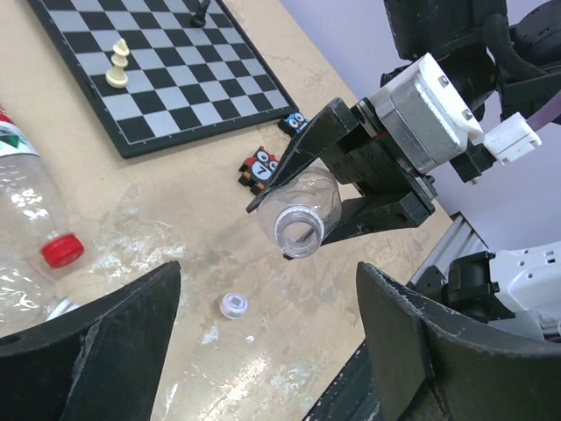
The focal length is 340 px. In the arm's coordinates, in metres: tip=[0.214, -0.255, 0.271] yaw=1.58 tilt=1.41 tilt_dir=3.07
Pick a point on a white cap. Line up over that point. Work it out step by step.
White cap: at (234, 303)
Spot straight below the gripper: (157, 355)
Error right in the picture ≈ 0.076 m
Error up in the picture ≈ 0.063 m
Picture right, in the arm's axes = (cos(yaw), sin(yaw)) = (cos(1.58), sin(1.58)) = (-0.009, 1.000)
Picture up, in the arm's axes = (-sin(yaw), cos(yaw)) = (-1.000, -0.009)
Move = error right * picture right + error up * picture up = 0.076 * (-0.009, 1.000) + 0.063 * (-1.000, -0.009) = (-0.064, 0.075) m
Target = tip + move = (0.214, -0.255) + (-0.064, 0.075) = (0.150, -0.180) m
Length of the move = sqrt((-0.064)^2 + 0.075^2) = 0.099 m
Already lined up (within 0.02 m)? 0.099 >= 0.02, so no
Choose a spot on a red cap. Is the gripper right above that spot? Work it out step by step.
Red cap: at (65, 249)
Spot straight below the gripper: (157, 355)
Error right in the picture ≈ -0.103 m
Error up in the picture ≈ 0.076 m
Picture right, in the arm's axes = (cos(yaw), sin(yaw)) = (cos(1.58), sin(1.58)) = (-0.009, 1.000)
Picture up, in the arm's axes = (-sin(yaw), cos(yaw)) = (-1.000, -0.009)
Move = error right * picture right + error up * picture up = -0.103 * (-0.009, 1.000) + 0.076 * (-1.000, -0.009) = (-0.075, -0.104) m
Target = tip + move = (0.214, -0.255) + (-0.075, -0.104) = (0.139, -0.359) m
Length of the move = sqrt((-0.075)^2 + (-0.104)^2) = 0.128 m
Lined up (within 0.02 m)? 0.128 >= 0.02, so no
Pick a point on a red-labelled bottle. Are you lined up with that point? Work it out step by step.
Red-labelled bottle: at (33, 210)
Spot straight below the gripper: (157, 355)
Error right in the picture ≈ -0.137 m
Error up in the picture ≈ 0.105 m
Picture right, in the arm's axes = (cos(yaw), sin(yaw)) = (cos(1.58), sin(1.58)) = (-0.009, 1.000)
Picture up, in the arm's axes = (-sin(yaw), cos(yaw)) = (-1.000, -0.009)
Move = error right * picture right + error up * picture up = -0.137 * (-0.009, 1.000) + 0.105 * (-1.000, -0.009) = (-0.104, -0.138) m
Target = tip + move = (0.214, -0.255) + (-0.104, -0.138) = (0.110, -0.393) m
Length of the move = sqrt((-0.104)^2 + (-0.138)^2) = 0.173 m
Lined up (within 0.02 m)? 0.173 >= 0.02, so no
